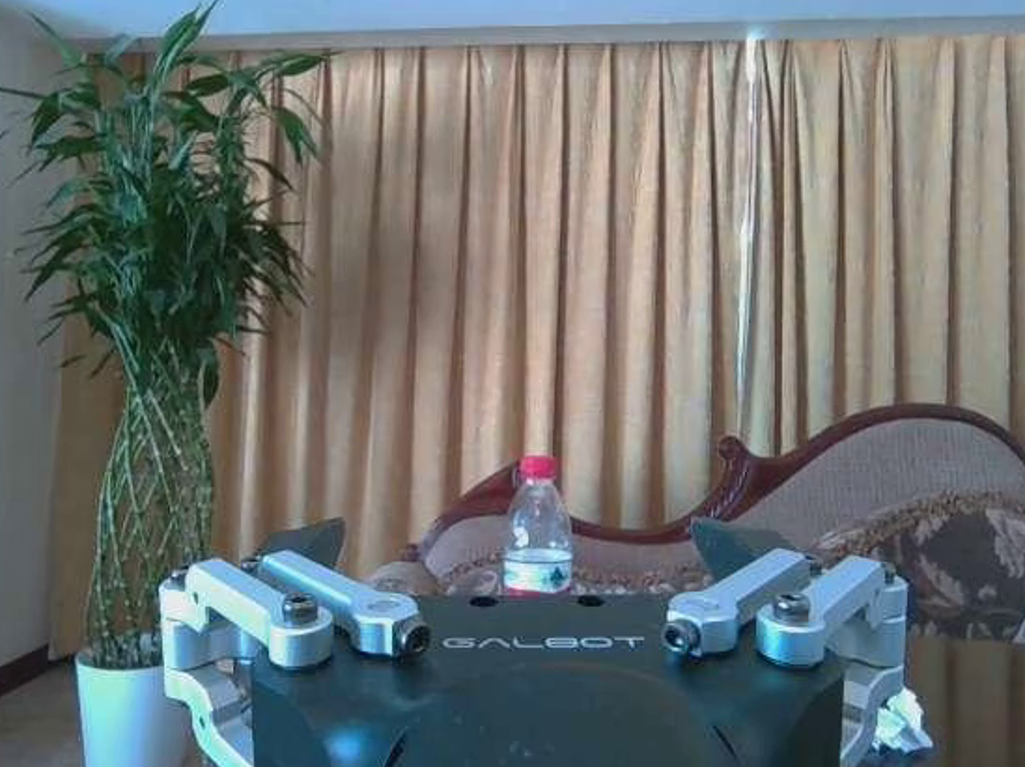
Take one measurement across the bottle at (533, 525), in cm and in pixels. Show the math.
True size ≈ 5.5 cm
Endpoints: (510, 525), (570, 525)
Size in pixels = 570 − 510 = 60 px
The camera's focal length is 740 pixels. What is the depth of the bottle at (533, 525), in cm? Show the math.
Depth = focal length × true size / size in pixels = 740 × 5.5 / 60 = 67.8 cm
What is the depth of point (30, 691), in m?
2.52
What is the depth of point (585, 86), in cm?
267.0
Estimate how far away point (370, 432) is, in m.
2.70
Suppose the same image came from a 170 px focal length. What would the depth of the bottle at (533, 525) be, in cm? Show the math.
Depth = focal length × true size / size in pixels = 170 × 5.5 / 60 = 15.6 cm
